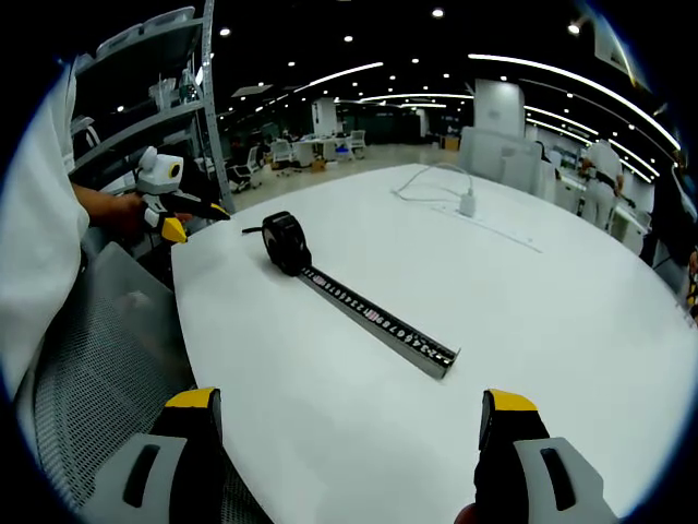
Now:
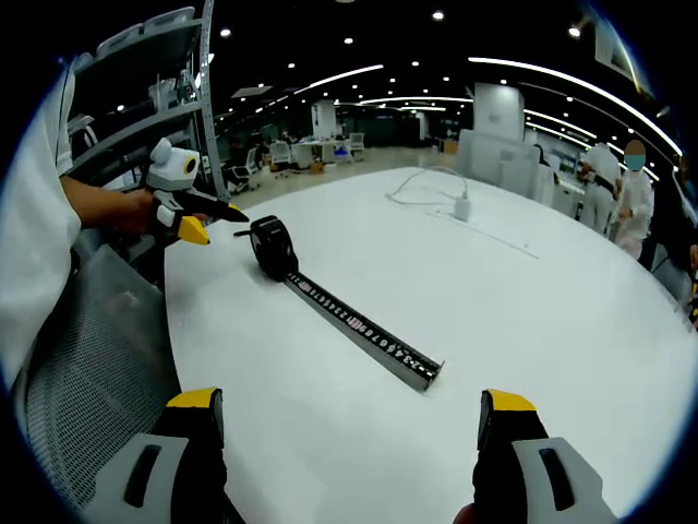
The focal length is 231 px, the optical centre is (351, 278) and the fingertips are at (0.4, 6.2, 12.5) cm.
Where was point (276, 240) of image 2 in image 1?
[290, 235]
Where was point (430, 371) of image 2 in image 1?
[447, 359]
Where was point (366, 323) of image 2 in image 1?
[383, 315]
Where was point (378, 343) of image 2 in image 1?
[396, 333]
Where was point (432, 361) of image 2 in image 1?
[448, 350]
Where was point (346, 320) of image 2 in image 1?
[363, 312]
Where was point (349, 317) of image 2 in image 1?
[366, 309]
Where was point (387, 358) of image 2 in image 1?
[405, 348]
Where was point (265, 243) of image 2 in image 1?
[279, 239]
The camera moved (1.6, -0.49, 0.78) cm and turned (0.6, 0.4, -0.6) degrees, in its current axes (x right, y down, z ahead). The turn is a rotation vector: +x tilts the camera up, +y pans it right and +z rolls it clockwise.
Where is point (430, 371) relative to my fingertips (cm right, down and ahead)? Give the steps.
Match in image 1: (447, 359)
Lens distortion: too large to triangulate
Estimated depth ≈ 18.7 cm
Right of the camera ≈ 7.0 cm
Down from the camera ≈ 8.4 cm
Offset = (right, down, depth) − fingertips = (7.0, 8.4, 18.7) − (0.4, 6.2, 12.5) = (6.6, 2.2, 6.2) cm
Between the fingers? no
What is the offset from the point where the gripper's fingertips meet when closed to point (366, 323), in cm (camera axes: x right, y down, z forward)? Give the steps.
Match in image 1: (383, 315)
Lens distortion: small
Without the rotation = (383, 315) rotated by (-0.6, -0.4, 0.6) degrees = (381, 318)
Shift in x = 381 − 366 = 15 px
Pixels from centre = 381 − 351 = 30 px
Depth = (focal length × move right − pixels from centre × move ahead) / shift = (231 × 1.6 − 30 × 0.78) / 15 = (369.6 − 23.4) / 15 = 346.2 / 15 = 23.1 cm
Right of the camera = (x − centre x) × depth / focal length = (366 − 351) × 23.1 / 231 = 1.5 cm
Down from the camera = (y − centre y) × depth / focal length = (323 − 278) × 23.1 / 231 = 4.5 cm
Offset = (right, down, depth) − fingertips = (1.5, 4.5, 23.1) − (0.4, 6.2, 12.5) = (1.1, -1.7, 10.6) cm
Between the fingers? no
